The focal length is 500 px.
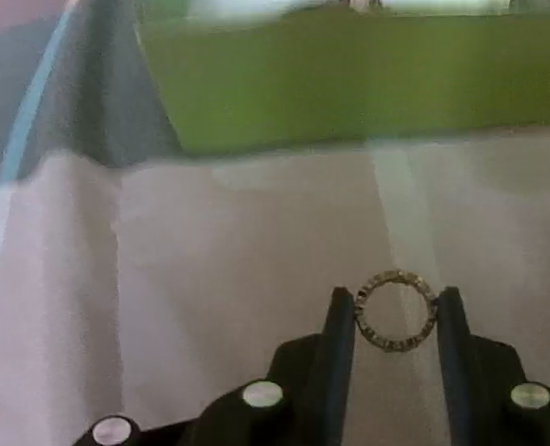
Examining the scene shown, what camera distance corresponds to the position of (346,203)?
200 millimetres

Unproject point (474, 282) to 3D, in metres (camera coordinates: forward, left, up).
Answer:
(0.173, -0.073, -0.023)

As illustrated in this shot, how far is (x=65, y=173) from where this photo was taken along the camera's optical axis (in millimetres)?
216

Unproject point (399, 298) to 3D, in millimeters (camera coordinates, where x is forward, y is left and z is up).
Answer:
(175, -44, -28)

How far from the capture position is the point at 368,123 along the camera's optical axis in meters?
0.205

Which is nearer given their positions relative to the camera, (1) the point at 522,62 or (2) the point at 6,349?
(1) the point at 522,62

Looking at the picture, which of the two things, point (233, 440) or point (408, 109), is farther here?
point (408, 109)

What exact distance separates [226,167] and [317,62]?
0.067 metres

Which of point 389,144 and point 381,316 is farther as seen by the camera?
point 389,144

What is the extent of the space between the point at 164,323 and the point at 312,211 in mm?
74

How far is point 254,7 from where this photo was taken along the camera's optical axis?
0.888 ft

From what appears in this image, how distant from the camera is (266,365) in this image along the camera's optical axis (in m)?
0.172

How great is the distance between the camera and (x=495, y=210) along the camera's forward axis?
18.6 cm

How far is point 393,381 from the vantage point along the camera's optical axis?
0.528 feet

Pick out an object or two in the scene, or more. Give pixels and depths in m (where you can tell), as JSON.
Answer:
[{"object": "studded ring bracelet", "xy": [371, 330]}, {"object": "green box", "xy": [442, 76], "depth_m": 0.178}]

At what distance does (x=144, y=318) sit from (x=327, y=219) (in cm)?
8.3

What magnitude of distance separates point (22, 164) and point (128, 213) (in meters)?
0.081

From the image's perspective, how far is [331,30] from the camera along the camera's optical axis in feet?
0.533
